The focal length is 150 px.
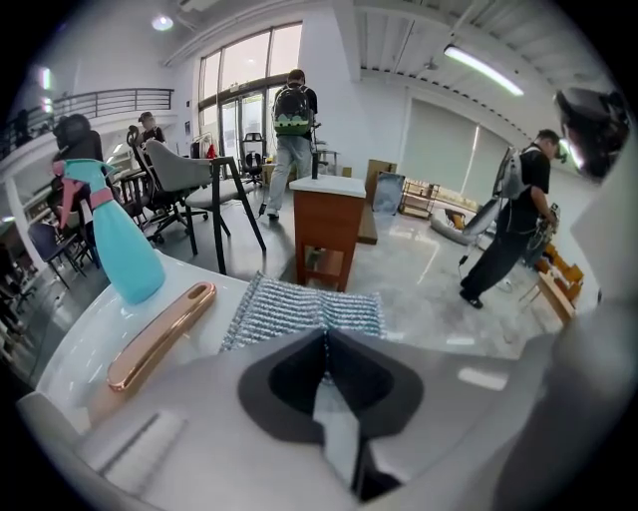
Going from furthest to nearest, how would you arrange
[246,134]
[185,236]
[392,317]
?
1. [246,134]
2. [185,236]
3. [392,317]

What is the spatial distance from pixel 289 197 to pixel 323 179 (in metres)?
1.443

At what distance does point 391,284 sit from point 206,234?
5.908ft

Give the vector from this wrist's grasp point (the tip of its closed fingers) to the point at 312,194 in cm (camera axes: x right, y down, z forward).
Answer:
(-6.9, -38.4, 67.4)

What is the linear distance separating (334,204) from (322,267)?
698 millimetres

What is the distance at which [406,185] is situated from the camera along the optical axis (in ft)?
9.735

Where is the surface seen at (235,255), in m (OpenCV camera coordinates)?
(-0.636, 0.010, 0.992)

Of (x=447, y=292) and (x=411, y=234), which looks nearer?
(x=447, y=292)

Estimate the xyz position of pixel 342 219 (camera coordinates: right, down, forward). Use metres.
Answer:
(0.107, -0.202, 0.836)

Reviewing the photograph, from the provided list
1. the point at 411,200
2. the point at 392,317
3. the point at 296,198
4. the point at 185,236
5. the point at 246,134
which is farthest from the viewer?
the point at 411,200

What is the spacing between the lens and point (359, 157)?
285.9cm

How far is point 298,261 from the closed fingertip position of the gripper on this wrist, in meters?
0.989

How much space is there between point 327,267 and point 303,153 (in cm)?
121.3

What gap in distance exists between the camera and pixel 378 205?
2.849 m

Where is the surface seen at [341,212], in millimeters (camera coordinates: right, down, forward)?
(99, -237, 812)

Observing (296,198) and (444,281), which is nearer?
(296,198)

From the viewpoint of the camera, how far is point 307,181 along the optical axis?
0.881 metres

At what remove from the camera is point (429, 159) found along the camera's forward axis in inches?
99.73

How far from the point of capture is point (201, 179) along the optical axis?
533 millimetres

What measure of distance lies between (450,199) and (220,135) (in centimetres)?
670.9

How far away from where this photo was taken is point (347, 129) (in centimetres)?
258.2

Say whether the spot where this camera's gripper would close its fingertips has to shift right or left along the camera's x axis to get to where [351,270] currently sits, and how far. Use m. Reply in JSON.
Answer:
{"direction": "right", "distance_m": 0.258}

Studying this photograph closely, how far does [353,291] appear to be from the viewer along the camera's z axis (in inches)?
47.39

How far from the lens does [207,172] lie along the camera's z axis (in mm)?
533

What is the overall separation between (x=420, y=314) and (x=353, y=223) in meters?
0.911

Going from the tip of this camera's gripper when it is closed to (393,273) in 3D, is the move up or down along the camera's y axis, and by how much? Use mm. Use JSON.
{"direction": "down", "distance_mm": 141}
